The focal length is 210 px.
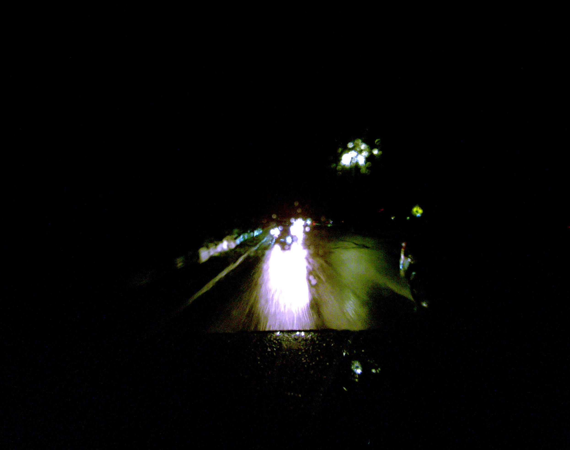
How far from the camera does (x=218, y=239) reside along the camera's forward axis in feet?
28.9

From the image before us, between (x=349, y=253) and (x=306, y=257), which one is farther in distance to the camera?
(x=349, y=253)

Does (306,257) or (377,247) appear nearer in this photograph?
(306,257)

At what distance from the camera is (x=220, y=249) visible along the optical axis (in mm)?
8898

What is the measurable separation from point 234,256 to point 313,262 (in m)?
3.50

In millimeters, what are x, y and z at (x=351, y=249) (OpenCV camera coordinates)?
(3774, 1392, 11807)

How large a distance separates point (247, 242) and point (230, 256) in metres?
5.99

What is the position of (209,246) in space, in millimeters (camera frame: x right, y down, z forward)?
(-2825, 811, 7846)

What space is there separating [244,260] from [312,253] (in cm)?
358

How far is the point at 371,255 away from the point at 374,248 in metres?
2.42

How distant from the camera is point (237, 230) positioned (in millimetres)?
12600

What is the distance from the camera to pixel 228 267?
7.17 m

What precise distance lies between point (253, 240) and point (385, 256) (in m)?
8.91

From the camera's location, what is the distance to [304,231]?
109 ft

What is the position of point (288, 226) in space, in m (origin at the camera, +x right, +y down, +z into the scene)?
(0.26, 0.14, 16.56)

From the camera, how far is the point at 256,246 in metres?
13.2

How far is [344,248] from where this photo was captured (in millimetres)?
12354

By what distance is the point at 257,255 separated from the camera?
1042 centimetres

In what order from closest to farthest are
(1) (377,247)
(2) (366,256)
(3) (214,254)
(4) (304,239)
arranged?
1. (3) (214,254)
2. (2) (366,256)
3. (1) (377,247)
4. (4) (304,239)

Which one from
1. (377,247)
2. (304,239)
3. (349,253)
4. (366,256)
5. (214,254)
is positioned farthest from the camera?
(304,239)

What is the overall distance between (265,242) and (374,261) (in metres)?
10.4

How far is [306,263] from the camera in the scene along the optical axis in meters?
8.22

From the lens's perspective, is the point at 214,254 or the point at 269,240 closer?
the point at 214,254
